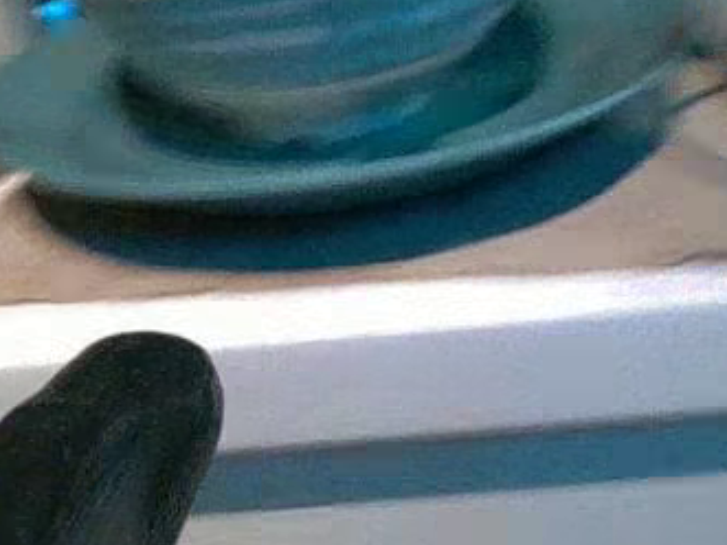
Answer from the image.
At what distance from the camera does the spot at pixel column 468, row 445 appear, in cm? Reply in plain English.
In this image, the depth of the spot at pixel column 468, row 445 is roughly 25.7 centimetres.
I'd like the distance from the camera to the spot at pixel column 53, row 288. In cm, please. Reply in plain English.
Seen from the camera, the spot at pixel column 53, row 288 lies at a depth of 24.7 centimetres.
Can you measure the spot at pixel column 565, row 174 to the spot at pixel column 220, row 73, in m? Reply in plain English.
The distance separating the spot at pixel column 565, row 174 and the spot at pixel column 220, row 73 is roughly 0.104 metres.
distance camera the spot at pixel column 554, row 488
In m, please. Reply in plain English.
The spot at pixel column 554, row 488 sits 0.265 metres from the camera.
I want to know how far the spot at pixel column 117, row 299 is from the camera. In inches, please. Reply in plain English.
Relative to the camera, the spot at pixel column 117, row 299 sits at a depth of 9.4 inches.
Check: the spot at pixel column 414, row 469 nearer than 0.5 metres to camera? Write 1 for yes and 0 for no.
1
